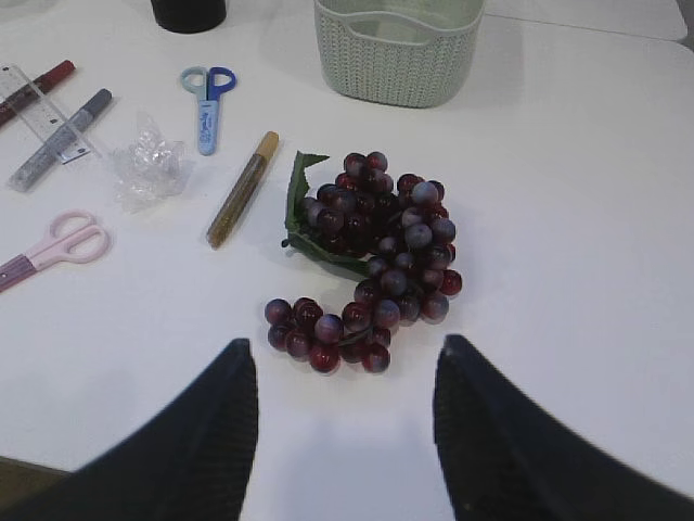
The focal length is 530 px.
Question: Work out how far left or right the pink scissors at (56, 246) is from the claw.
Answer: The horizontal offset in the image from the tool tip to the pink scissors at (56, 246) is 21.0 centimeters left.

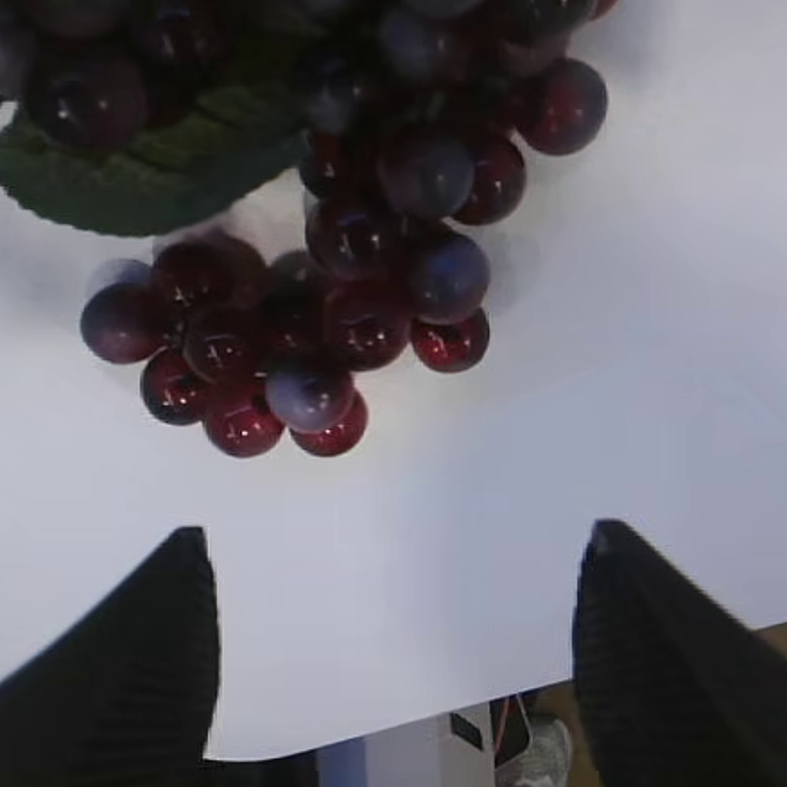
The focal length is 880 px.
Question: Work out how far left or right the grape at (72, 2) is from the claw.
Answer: The horizontal offset in the image from the tool tip to the grape at (72, 2) is 4.7 centimeters left.

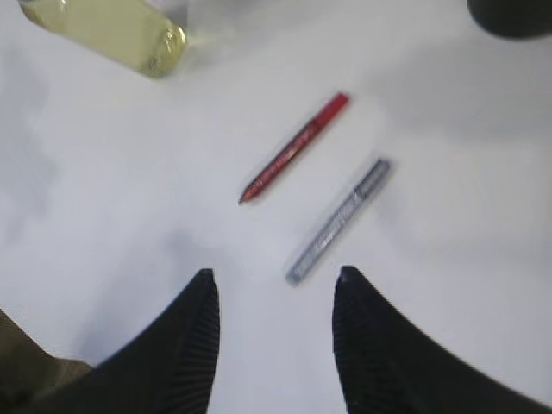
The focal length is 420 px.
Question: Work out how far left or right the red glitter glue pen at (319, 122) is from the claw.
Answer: The horizontal offset in the image from the tool tip to the red glitter glue pen at (319, 122) is 4.3 centimeters right.

